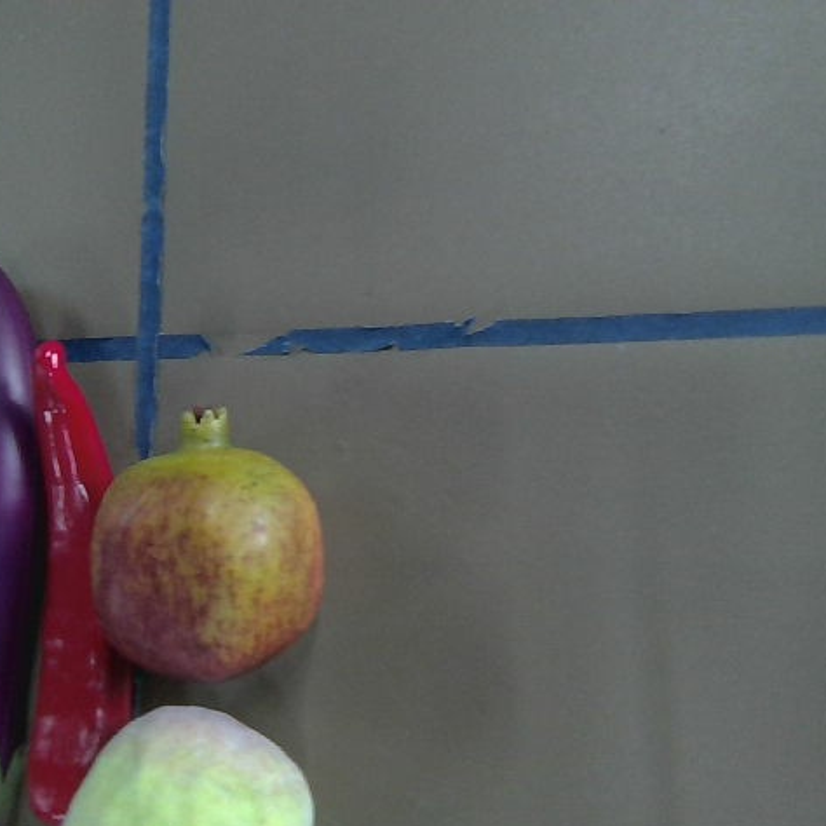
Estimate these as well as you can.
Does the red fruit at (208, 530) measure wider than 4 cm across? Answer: Yes.
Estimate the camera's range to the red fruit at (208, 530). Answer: Roughly 24.4 cm.
